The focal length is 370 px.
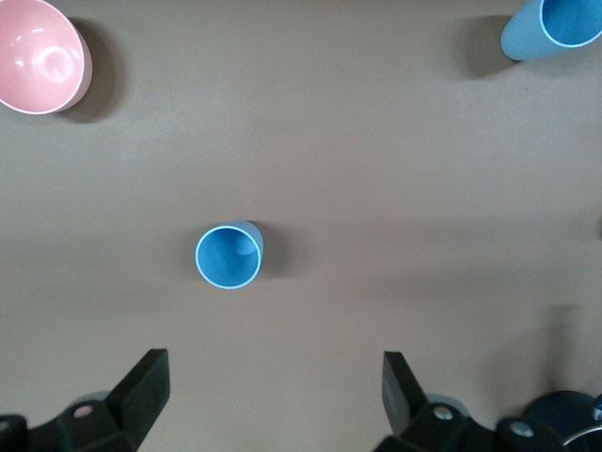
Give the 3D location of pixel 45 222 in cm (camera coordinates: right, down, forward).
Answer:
(-38.6, -0.7, 53.9)

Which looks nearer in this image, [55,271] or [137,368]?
[137,368]

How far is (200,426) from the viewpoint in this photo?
0.606 metres

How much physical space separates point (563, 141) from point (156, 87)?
0.575 meters

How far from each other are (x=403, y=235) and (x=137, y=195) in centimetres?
39.5

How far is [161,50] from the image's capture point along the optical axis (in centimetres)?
49.1

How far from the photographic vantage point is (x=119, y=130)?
0.512 meters

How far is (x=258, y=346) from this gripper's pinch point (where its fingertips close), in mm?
435

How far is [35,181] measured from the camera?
1.730 feet

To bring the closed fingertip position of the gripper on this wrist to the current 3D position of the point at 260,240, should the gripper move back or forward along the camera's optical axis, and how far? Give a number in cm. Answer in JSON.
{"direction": "forward", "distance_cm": 32.7}

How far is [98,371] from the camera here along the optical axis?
588mm

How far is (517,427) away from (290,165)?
453mm

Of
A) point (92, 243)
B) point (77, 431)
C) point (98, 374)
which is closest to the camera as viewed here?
point (77, 431)

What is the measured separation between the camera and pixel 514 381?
22.94 inches

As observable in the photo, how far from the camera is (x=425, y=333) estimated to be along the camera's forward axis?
567mm

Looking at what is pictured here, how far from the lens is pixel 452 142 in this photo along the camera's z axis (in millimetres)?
510

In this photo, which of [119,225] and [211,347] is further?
[211,347]

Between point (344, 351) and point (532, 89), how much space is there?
466 millimetres

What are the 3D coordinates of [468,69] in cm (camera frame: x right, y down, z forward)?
(22.5, -21.5, 49.1)

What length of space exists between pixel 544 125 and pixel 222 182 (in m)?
0.460

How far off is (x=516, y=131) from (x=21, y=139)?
0.703 metres

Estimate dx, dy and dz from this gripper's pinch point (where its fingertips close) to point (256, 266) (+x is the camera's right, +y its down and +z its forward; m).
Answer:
(-0.047, -0.011, 0.287)

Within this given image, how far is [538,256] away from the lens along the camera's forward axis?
1.773 feet

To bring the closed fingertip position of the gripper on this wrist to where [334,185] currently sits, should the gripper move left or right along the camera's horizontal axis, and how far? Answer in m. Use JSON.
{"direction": "right", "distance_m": 0.055}

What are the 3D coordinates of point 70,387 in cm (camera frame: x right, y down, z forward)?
(-38.5, 26.4, 59.4)

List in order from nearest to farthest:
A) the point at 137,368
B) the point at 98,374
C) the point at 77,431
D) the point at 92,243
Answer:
the point at 77,431 → the point at 137,368 → the point at 92,243 → the point at 98,374

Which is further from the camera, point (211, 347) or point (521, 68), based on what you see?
point (211, 347)
